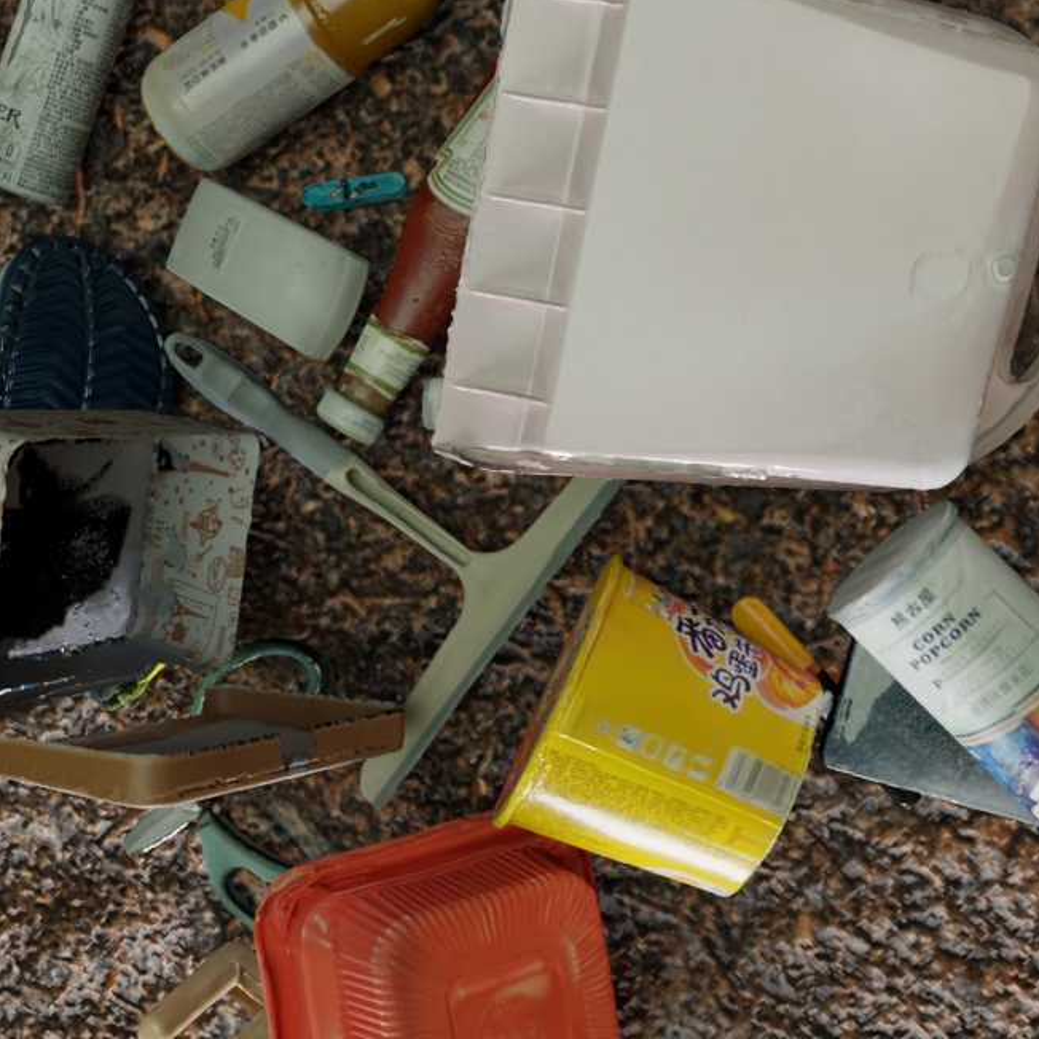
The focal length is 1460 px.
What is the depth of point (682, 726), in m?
0.617
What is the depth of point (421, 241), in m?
0.690
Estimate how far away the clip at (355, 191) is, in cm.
76.5
